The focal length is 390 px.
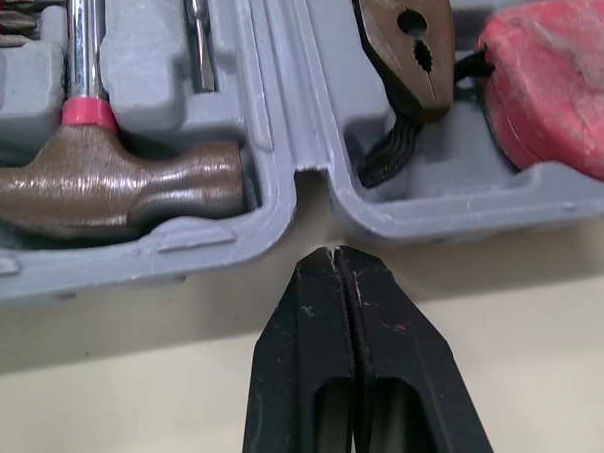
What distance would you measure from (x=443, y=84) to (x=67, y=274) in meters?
0.09

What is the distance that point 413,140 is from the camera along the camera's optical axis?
0.10 meters

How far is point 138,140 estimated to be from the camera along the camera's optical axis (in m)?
0.09

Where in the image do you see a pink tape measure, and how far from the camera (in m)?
(558, 90), 0.092 m

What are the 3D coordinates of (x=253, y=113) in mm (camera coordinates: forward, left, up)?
(88, 11, 26)

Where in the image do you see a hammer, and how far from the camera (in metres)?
[111,193], 0.080 metres

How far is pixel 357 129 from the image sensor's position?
93 millimetres

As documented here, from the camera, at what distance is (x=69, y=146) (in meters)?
0.08

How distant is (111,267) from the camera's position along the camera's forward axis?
0.243 ft

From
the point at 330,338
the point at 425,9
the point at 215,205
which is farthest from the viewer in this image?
the point at 425,9

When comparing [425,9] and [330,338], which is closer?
[330,338]

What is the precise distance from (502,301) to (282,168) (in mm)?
63

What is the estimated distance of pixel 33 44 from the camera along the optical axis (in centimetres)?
9.3

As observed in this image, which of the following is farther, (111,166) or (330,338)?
(111,166)

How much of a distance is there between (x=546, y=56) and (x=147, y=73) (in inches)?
3.85

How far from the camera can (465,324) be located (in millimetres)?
93

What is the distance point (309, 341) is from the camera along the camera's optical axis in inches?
2.43

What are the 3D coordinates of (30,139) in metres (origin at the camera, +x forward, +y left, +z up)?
(0.089, 0.063, 0.020)
